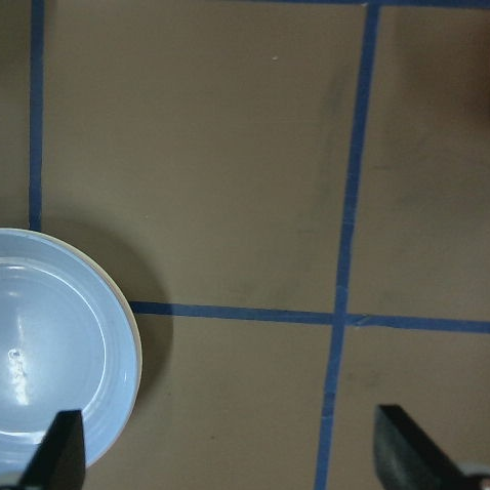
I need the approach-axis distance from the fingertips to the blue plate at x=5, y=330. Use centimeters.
23.7cm

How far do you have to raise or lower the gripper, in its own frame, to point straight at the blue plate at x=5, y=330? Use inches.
down 1.6in

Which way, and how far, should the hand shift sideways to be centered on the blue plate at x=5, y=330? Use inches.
left 6.6in

